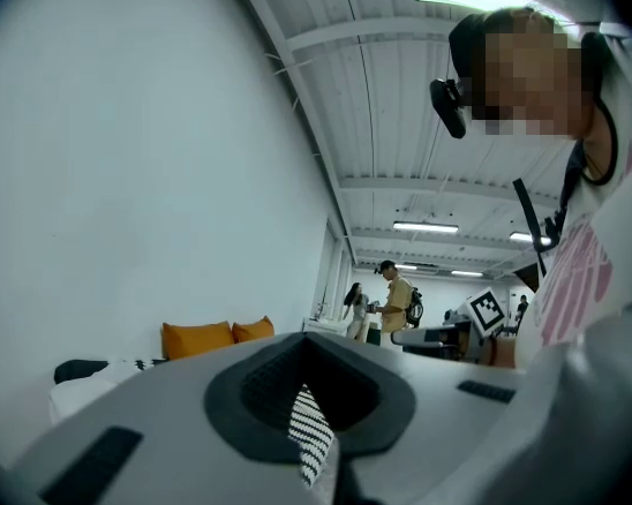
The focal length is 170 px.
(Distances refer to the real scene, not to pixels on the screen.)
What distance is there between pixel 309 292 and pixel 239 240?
1406 millimetres

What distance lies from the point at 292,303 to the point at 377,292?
4.44 meters

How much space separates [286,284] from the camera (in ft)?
4.97

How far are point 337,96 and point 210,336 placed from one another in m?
2.04

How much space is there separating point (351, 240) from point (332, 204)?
180.3cm

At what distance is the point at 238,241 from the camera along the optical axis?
35.39 inches

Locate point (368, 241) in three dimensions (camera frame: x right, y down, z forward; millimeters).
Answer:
(1420, -293, 4588)

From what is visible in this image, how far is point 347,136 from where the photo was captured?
1.73m

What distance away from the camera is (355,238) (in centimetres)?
431.6

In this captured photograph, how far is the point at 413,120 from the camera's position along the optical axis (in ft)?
4.48

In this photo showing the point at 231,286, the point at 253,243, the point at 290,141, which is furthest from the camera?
the point at 290,141

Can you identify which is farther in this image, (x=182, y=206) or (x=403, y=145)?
(x=403, y=145)

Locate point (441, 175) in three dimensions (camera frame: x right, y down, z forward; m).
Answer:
(1.718, -1.024, 1.975)

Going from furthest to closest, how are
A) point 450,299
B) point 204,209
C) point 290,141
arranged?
point 450,299 > point 290,141 > point 204,209

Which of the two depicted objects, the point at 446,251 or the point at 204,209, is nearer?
the point at 204,209

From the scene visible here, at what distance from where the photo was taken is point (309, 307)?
2188 mm

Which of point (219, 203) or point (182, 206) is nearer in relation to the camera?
point (182, 206)

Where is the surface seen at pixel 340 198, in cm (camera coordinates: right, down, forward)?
(40.0, -85.1, 266.4)

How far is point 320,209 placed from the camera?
7.503 ft

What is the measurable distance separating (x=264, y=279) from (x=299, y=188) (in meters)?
0.95

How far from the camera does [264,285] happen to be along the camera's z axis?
3.877ft

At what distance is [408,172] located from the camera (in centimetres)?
208.8

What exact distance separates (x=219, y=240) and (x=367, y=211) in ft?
9.77
